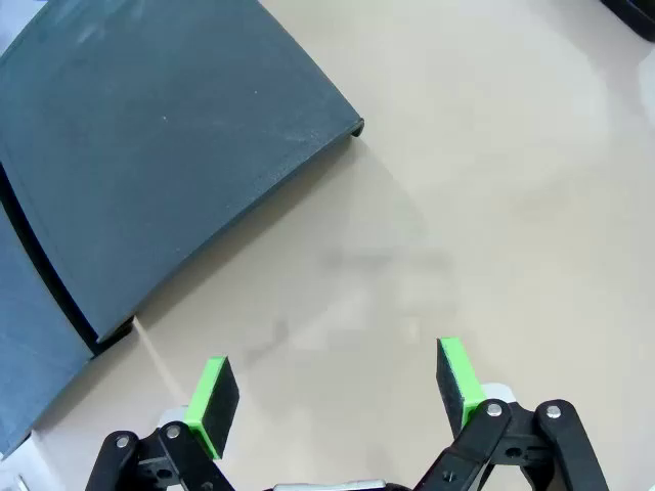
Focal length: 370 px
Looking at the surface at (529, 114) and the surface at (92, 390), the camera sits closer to the surface at (529, 114).
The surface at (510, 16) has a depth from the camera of 24.4 centimetres.
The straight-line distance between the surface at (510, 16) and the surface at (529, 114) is 9.8 centimetres.
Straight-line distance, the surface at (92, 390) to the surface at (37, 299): 11.9 centimetres.
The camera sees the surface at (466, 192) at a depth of 23.9 centimetres.
